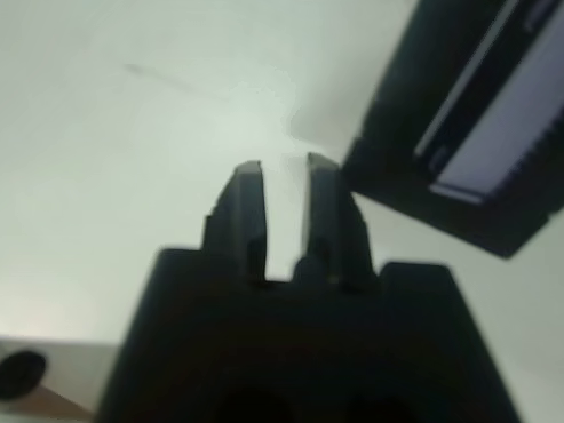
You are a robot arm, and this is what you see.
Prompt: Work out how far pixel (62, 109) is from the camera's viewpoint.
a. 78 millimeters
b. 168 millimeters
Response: b

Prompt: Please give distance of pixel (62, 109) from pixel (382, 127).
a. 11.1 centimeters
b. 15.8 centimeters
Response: b

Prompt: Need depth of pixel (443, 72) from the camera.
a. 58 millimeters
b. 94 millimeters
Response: b

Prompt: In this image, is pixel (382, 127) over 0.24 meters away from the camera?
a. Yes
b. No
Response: b

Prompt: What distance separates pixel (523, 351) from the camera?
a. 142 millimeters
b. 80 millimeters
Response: a

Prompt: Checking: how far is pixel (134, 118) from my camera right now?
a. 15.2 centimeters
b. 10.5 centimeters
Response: a

